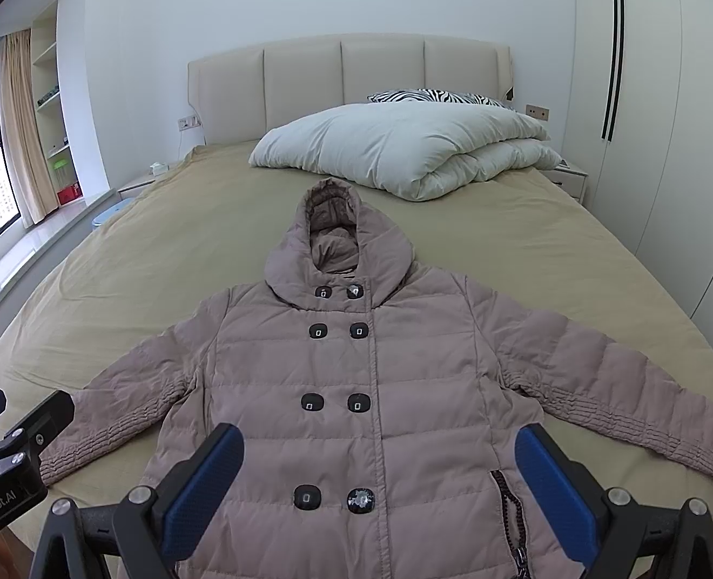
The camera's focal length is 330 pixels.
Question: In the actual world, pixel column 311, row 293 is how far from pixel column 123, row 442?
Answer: 36.1 centimetres

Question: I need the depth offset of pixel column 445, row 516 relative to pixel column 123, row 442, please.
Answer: -9.3 centimetres

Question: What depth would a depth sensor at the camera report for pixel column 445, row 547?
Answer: 20.8 centimetres

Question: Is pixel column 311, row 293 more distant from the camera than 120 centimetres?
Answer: No

